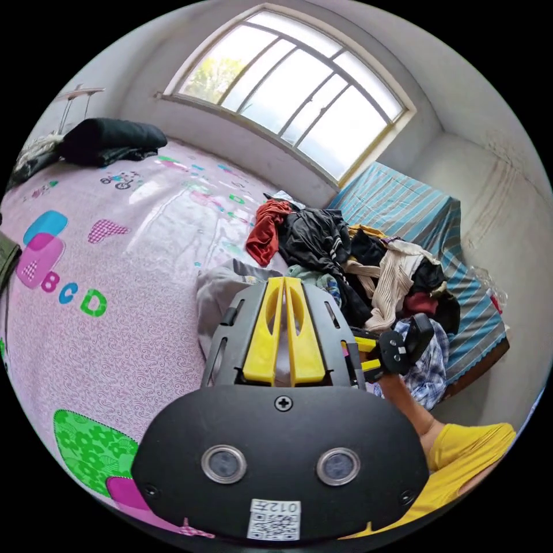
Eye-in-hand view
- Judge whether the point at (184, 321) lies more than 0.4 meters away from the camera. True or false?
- False.
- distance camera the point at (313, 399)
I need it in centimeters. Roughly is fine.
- About 5 centimeters.
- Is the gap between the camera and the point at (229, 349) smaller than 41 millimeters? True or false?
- False.
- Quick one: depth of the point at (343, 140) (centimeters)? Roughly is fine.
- Roughly 170 centimeters from the viewpoint.
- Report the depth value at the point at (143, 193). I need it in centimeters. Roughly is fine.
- 44 centimeters or so.
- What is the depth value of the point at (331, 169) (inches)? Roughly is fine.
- The point at (331, 169) sits about 81 inches away.
